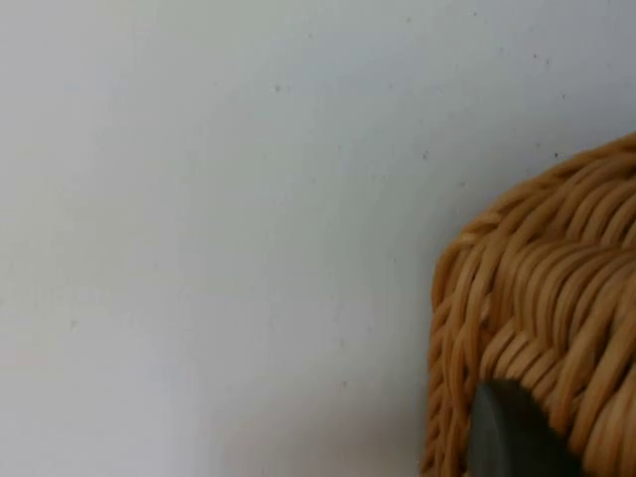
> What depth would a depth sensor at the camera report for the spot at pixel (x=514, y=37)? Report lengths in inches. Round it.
Around 8 in.
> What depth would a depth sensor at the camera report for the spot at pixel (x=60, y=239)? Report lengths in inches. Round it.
Around 5 in.
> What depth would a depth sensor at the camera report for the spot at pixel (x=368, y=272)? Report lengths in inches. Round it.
Around 7 in.
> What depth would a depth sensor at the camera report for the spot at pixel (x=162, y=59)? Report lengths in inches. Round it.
Around 5 in.
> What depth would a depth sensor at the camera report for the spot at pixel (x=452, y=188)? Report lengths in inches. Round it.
Around 7 in.
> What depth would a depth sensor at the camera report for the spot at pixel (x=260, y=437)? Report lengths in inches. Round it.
Around 6 in.
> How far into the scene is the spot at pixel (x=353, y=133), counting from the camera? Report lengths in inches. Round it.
Around 7 in.
